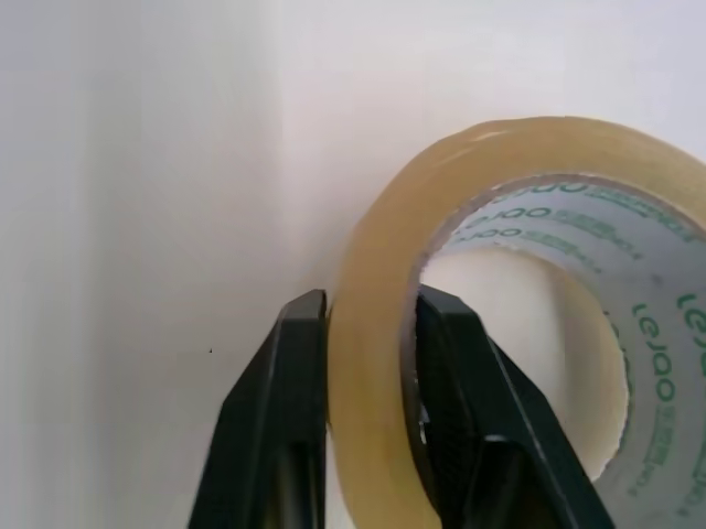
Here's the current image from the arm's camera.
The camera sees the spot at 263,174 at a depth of 0.12 meters.
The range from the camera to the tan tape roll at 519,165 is 0.08 meters.
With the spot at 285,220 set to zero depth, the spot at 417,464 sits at -0.05 meters.
